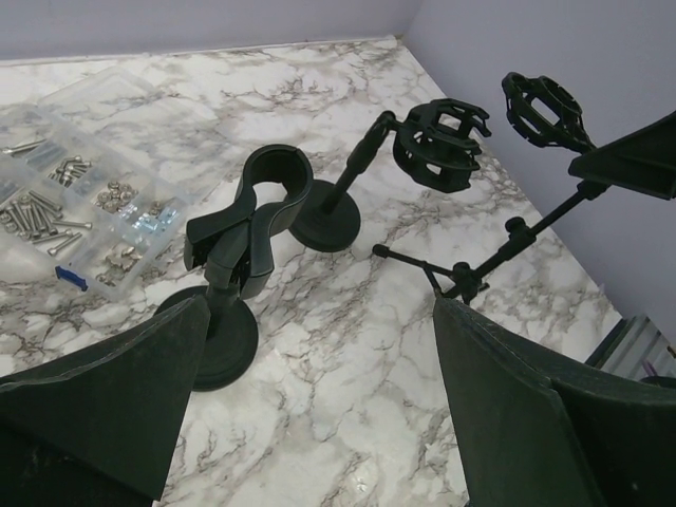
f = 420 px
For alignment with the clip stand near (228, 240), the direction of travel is left.
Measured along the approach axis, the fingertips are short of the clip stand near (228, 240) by 7.5 cm.
